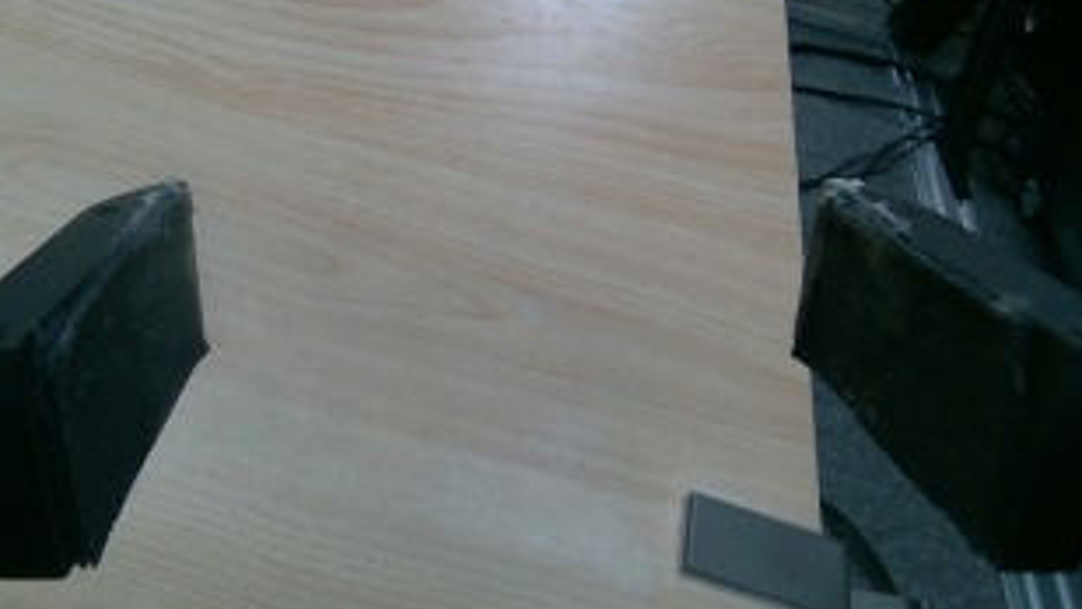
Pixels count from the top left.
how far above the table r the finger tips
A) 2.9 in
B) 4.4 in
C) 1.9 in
B)
